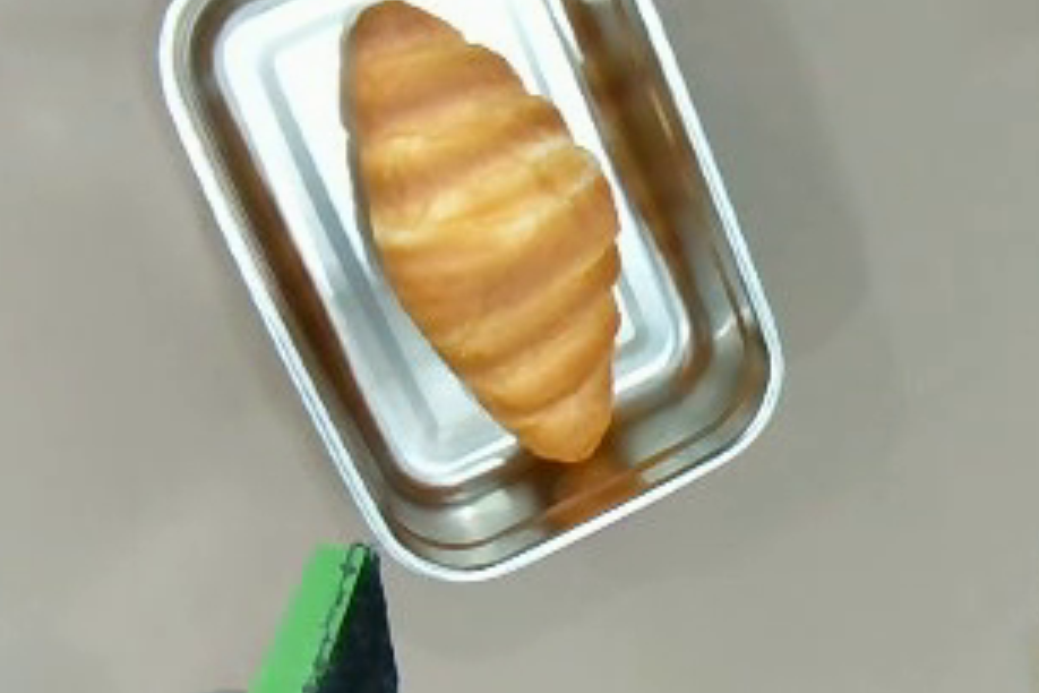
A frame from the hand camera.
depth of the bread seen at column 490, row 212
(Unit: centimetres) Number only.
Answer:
32.8
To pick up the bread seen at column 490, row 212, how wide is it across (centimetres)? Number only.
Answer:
6.5
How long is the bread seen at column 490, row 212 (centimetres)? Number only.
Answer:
12.7
